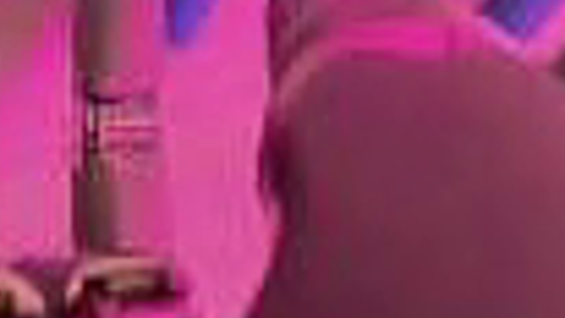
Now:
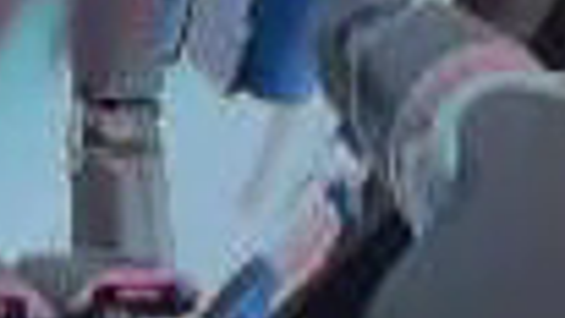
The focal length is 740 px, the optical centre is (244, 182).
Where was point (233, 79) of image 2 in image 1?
[479, 2]
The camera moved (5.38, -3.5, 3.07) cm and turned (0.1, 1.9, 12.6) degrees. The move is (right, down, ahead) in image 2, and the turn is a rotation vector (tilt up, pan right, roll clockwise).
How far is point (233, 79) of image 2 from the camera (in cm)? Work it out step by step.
In image 1: (479, 2)
Lens distortion: too large to triangulate
Depth by eye ≈ 17.9 cm
